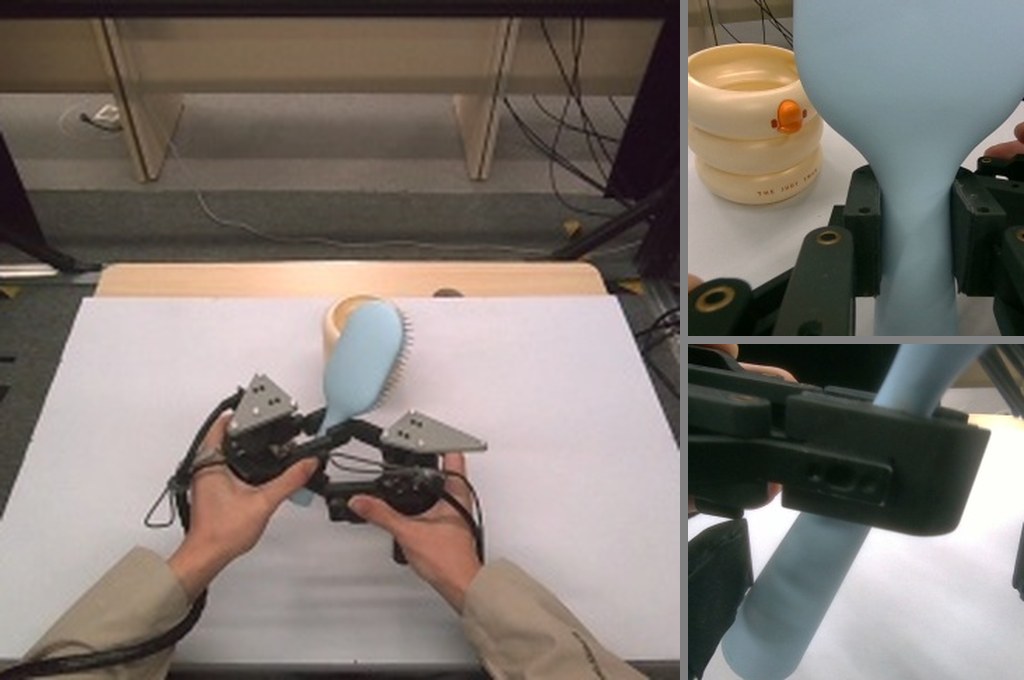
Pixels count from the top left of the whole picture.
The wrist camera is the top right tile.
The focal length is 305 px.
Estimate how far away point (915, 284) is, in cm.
9.2
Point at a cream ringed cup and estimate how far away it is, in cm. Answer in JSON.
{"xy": [746, 132], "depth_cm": 19.4}
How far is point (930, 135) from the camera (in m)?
0.09
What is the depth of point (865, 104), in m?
0.08
